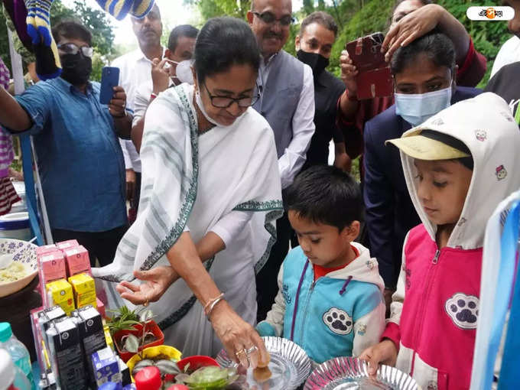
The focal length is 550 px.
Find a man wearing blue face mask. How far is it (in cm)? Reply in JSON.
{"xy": [384, 162], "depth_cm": 155.6}
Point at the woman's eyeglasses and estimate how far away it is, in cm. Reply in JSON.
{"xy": [231, 101], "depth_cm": 130.8}
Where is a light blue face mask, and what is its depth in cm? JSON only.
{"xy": [421, 105], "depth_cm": 141.9}
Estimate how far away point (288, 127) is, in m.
2.01
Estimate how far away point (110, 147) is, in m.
1.88
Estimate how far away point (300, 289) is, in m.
1.36
